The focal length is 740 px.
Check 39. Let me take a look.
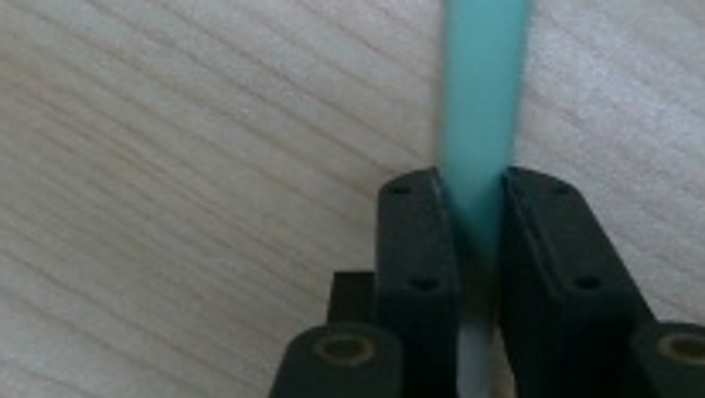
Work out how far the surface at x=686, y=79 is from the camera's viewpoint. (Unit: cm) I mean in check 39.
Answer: 10.9 cm
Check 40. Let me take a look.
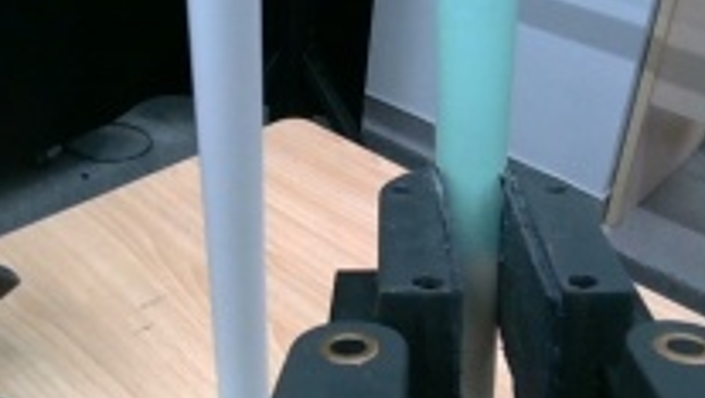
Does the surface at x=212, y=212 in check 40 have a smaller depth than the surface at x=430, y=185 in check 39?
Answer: no
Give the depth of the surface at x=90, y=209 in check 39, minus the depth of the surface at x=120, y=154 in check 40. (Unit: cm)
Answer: -189.1 cm
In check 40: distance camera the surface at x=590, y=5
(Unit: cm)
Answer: 158.3 cm
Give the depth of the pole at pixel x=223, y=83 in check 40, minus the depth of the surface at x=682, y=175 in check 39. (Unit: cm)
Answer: 9.4 cm
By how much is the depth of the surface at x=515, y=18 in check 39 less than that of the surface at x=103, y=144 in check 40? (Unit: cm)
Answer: 194.3 cm
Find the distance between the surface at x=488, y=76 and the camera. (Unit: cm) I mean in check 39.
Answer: 10.5 cm
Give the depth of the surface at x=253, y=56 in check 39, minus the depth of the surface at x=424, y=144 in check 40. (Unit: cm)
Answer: -189.1 cm
